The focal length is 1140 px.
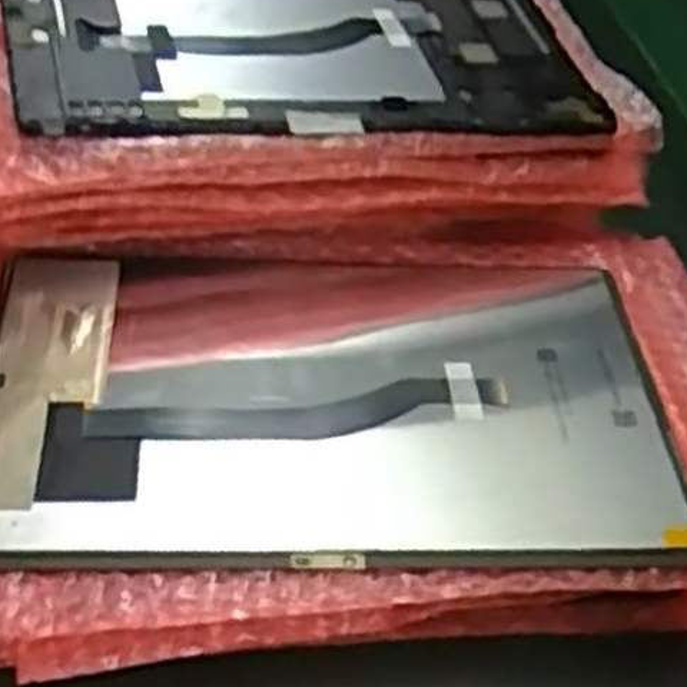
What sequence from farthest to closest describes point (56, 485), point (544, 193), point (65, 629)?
point (544, 193)
point (56, 485)
point (65, 629)

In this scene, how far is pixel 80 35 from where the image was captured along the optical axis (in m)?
0.478

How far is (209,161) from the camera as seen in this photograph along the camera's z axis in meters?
0.442

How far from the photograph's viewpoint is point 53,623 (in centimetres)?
34.4

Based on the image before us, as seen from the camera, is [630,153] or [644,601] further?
[630,153]

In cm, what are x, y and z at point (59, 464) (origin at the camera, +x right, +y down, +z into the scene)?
(-9.6, 4.1, 38.5)

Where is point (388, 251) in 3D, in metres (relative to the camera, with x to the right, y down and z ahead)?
(0.020, -0.039, 0.496)

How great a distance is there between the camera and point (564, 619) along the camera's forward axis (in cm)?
39.4

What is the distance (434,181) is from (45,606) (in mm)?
233

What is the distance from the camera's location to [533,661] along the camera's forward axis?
391mm

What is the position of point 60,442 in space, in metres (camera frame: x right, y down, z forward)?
(-0.097, 0.034, 0.391)

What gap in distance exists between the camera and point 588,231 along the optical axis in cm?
51.3

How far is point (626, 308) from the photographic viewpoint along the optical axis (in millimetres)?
483

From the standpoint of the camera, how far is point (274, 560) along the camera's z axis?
1.193ft

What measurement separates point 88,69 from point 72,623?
22.5 centimetres

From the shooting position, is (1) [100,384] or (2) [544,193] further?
(2) [544,193]

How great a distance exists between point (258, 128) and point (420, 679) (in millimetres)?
220

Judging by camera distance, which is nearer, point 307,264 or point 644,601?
point 644,601

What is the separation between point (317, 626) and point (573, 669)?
3.85 inches

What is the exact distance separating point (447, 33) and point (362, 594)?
0.921ft

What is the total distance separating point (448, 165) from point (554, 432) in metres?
0.126

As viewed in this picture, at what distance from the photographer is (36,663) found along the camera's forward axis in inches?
13.63

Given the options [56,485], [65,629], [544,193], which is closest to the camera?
[65,629]
